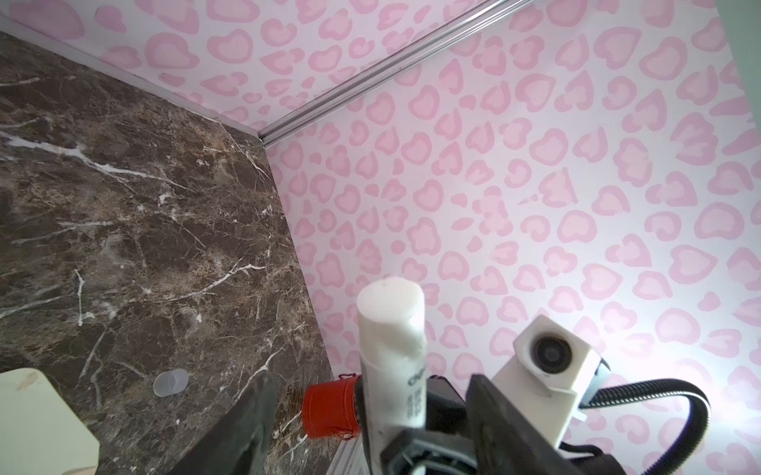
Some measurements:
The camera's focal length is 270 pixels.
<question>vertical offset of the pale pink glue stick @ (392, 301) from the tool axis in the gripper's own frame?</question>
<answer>Up 2.9cm.</answer>
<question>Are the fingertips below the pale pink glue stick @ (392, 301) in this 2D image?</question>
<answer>Yes.</answer>
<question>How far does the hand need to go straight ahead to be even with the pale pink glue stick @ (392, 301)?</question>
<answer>Approx. 1.0cm.</answer>
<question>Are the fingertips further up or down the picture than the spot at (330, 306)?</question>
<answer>Down.</answer>
